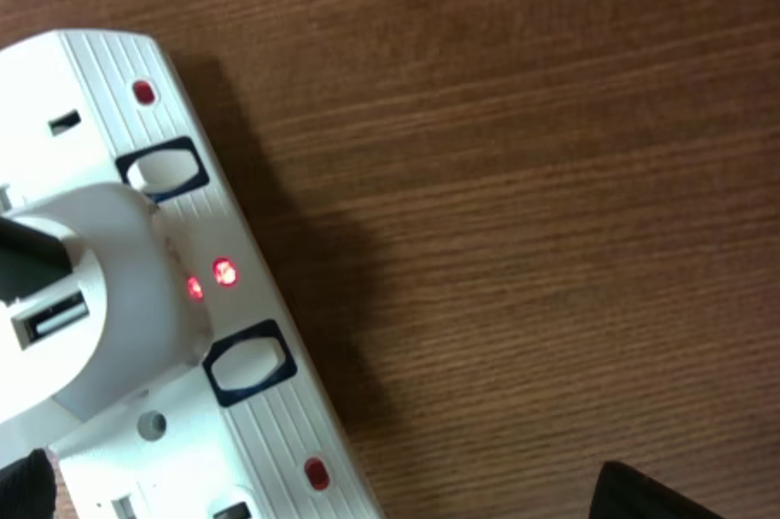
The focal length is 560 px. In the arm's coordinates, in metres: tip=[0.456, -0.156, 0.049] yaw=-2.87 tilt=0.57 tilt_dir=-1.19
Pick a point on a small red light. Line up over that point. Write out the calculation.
Small red light: pixel (196, 291)
Where the gripper would land: (334, 450)
Offset right in the image: about -0.028 m
Offset up in the image: about 0.036 m
Image right, in the arm's axes = (cos(yaw), sin(yaw)) = (cos(-2.87), sin(-2.87)) = (-0.963, -0.268)
Image up, in the arm's axes = (-sin(yaw), cos(yaw)) = (0.268, -0.963)
Move = offset right * image right + offset up * image up = -0.028 * (-0.963, -0.268) + 0.036 * (0.268, -0.963) = (0.037, -0.027) m
Target = tip + move = (0.456, -0.156) + (0.037, -0.027) = (0.493, -0.183) m
Distance to move = sqrt(0.037^2 + (-0.027)^2) = 0.046 m
Lined up before moving (within 0.02 m)? 0.046 >= 0.02, so no
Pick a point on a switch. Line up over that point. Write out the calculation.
Switch: pixel (253, 358)
Where the gripper would land: (334, 450)
Offset right in the image: about -0.020 m
Offset up in the image: about 0.021 m
Image right, in the arm's axes = (cos(yaw), sin(yaw)) = (cos(-2.87), sin(-2.87)) = (-0.963, -0.268)
Image up, in the arm's axes = (-sin(yaw), cos(yaw)) = (0.268, -0.963)
Move = offset right * image right + offset up * image up = -0.020 * (-0.963, -0.268) + 0.021 * (0.268, -0.963) = (0.025, -0.015) m
Target = tip + move = (0.456, -0.156) + (0.025, -0.015) = (0.481, -0.171) m
Distance to move = sqrt(0.025^2 + (-0.015)^2) = 0.029 m
Lined up before moving (within 0.02 m)? 0.029 >= 0.02, so no
